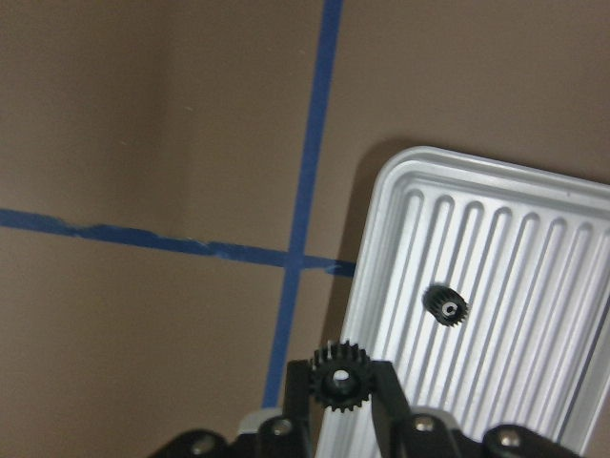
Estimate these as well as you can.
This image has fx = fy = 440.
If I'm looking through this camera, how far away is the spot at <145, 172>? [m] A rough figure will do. 0.25 m
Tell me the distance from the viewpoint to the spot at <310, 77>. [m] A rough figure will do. 0.25 m
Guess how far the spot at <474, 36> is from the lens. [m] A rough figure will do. 0.26 m
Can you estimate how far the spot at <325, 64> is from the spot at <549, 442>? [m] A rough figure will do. 0.21 m
